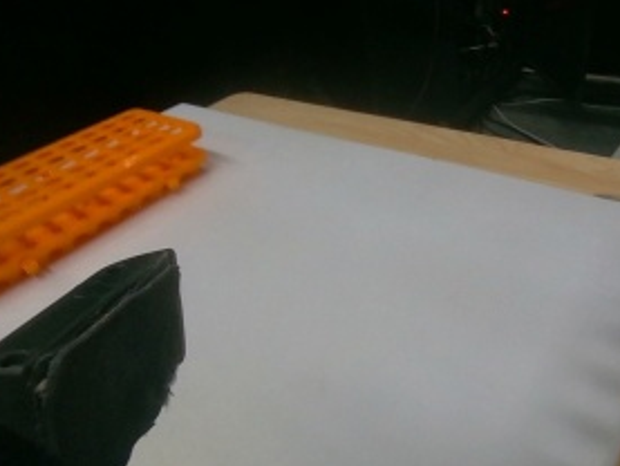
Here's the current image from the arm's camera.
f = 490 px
- how about pixel [410, 63], is it farther than 30 in from the camera
(yes/no)
- Yes.
- Tell me the distance between the camera and pixel [202, 245].
- 15.9 in.
- Pixel [614, 81] — depth?
- 74.0 in.
- Looking at this photo, what's the depth of pixel [361, 97]?
- 65.9 in.
- Please estimate how far pixel [410, 63] lies from pixel [236, 348].
- 56.0 in.
- Judging from the image, how far is pixel [600, 227] from pixel [361, 97]?
- 56.4 in.
- Is pixel [600, 227] more than 29 in from where the picture was taken? (yes/no)
- No.
- is pixel [484, 249] further away than 9.4 in from cam
(yes/no)
- Yes.
